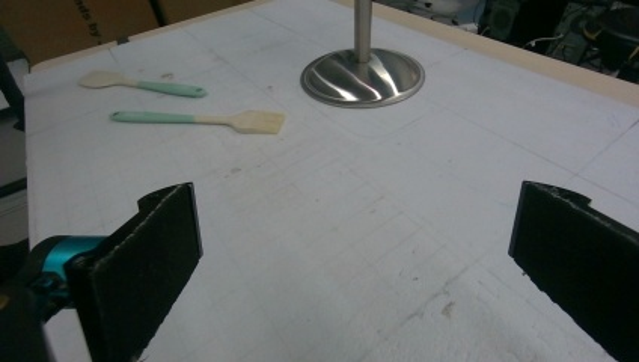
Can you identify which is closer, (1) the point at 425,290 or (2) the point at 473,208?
(1) the point at 425,290

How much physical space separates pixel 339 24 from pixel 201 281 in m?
0.451

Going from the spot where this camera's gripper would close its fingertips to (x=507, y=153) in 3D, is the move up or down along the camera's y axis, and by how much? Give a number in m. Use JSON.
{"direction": "up", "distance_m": 0.030}

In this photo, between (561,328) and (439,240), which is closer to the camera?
(561,328)

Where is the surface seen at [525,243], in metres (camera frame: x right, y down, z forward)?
(0.050, 0.015, 0.080)

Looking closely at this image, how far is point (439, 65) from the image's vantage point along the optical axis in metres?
0.399

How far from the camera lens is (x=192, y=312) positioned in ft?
0.650

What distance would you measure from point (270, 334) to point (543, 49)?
1.669 metres

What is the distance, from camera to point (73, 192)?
287 millimetres

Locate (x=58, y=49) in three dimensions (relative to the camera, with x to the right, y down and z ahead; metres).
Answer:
(-1.143, -0.574, 1.422)

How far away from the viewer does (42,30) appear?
1.360 metres

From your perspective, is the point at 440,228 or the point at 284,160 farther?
the point at 284,160

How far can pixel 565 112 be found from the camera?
311 mm

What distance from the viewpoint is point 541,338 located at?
0.565ft

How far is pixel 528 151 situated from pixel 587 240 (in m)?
0.247

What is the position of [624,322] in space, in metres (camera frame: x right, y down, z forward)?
(0.058, 0.027, 0.062)

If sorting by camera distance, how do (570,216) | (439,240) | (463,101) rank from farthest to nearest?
1. (463,101)
2. (439,240)
3. (570,216)

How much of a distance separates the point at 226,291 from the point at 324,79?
0.869ft

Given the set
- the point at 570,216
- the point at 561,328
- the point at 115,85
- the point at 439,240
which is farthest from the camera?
the point at 115,85

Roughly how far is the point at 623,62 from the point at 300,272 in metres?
1.081

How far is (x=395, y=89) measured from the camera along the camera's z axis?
35.6 cm

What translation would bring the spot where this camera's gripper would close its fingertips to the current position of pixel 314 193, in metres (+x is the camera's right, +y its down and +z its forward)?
(-0.013, 0.004, 0.150)

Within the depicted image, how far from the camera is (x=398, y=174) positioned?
0.887 feet

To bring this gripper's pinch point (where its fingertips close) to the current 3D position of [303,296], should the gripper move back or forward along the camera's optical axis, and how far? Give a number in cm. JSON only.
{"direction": "forward", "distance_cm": 8.8}

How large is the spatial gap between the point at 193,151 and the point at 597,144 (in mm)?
359

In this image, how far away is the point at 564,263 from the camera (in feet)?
0.233

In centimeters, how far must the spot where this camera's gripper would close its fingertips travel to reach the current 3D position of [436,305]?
11.8
